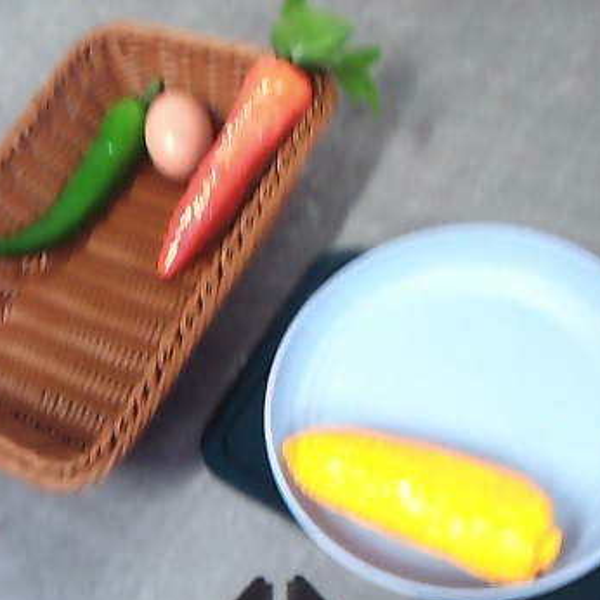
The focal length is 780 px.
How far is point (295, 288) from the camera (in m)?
0.478
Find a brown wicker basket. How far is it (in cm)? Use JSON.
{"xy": [37, 371], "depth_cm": 48.2}
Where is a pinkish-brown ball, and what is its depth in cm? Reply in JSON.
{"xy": [176, 134], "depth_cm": 49.7}
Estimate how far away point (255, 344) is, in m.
0.466
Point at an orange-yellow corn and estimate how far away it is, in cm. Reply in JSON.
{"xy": [423, 500], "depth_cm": 35.3}
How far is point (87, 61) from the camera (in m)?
0.527
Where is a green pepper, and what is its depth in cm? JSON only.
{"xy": [103, 170], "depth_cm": 51.2}
